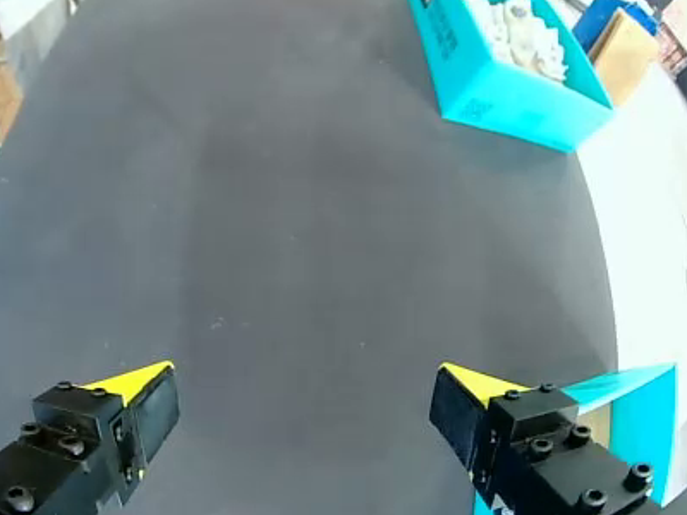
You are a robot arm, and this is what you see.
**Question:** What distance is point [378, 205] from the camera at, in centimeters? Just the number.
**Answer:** 43.2

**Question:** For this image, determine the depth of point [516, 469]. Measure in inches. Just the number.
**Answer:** 2.6

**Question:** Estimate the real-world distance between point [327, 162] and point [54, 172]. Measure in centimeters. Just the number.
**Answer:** 34.9

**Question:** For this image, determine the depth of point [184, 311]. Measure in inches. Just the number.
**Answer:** 13.3

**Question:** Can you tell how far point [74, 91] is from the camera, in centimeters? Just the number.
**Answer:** 36.5

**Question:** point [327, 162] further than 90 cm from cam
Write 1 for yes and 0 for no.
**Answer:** 0

